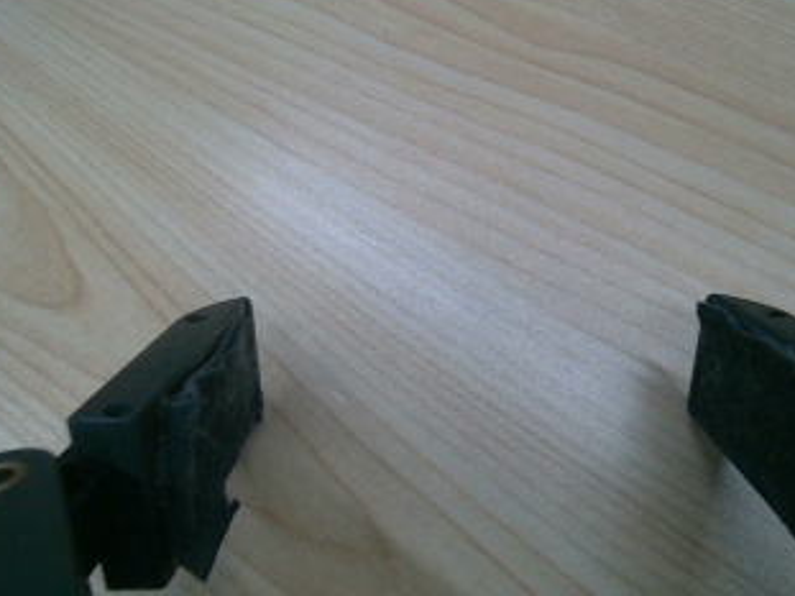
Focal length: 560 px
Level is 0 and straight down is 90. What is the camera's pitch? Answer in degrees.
63 deg

